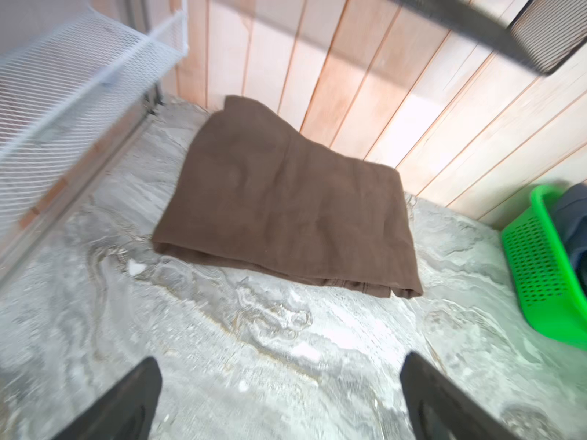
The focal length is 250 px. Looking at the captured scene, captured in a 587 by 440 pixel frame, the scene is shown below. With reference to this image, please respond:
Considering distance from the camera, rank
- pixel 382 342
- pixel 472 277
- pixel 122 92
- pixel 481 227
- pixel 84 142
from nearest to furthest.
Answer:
pixel 84 142, pixel 122 92, pixel 382 342, pixel 472 277, pixel 481 227

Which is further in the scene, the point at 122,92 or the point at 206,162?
the point at 206,162

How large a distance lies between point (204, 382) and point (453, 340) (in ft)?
1.131

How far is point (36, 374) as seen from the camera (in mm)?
214

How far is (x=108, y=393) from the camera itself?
0.070 meters

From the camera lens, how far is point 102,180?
0.331 m

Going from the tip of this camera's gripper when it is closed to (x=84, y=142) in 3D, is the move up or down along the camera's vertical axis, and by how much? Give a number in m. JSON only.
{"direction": "up", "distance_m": 0.116}

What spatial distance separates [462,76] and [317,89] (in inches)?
8.27

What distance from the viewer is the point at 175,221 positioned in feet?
0.956

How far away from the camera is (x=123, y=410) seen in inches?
2.68

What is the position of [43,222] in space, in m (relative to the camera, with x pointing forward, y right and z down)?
(0.282, -0.304, 0.003)

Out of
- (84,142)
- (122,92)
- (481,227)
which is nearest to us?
(84,142)

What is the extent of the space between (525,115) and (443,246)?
21.8 cm

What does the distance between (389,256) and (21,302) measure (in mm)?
426

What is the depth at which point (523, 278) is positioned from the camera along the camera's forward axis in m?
0.439

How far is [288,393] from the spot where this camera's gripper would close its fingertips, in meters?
0.218

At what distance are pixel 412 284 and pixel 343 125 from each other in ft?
0.920

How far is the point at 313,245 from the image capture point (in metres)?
0.338

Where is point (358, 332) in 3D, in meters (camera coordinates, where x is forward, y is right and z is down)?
(0.331, 0.086, 0.141)

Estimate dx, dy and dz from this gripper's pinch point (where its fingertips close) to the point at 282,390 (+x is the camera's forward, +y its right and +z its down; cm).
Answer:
(17.7, -0.6, 12.4)

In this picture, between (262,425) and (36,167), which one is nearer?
(36,167)

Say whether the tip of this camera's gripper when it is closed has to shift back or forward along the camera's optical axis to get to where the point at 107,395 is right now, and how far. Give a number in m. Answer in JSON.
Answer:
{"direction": "back", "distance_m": 0.022}

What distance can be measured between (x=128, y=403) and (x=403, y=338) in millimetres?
355

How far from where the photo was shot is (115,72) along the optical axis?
0.780ft

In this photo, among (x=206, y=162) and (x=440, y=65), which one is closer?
(x=206, y=162)

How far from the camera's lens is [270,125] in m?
0.373

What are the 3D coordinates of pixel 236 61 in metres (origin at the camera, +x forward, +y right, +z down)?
(0.410, -0.095, -0.244)
